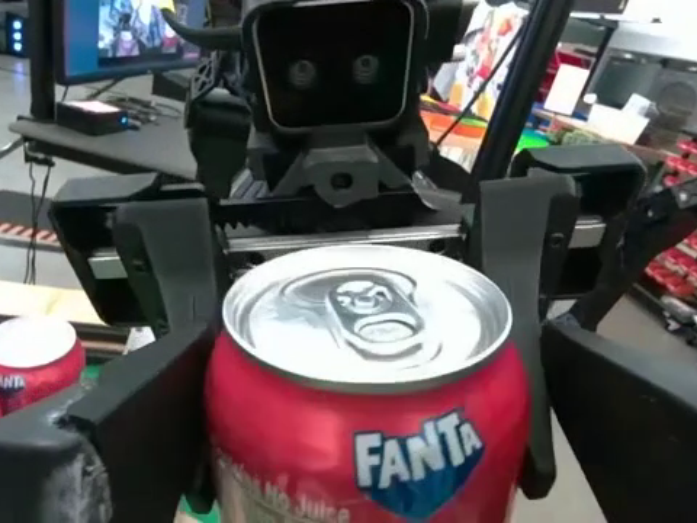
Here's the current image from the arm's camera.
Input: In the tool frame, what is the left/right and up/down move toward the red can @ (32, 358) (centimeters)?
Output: left by 21, down by 11
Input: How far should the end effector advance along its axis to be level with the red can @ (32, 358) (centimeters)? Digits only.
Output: 17
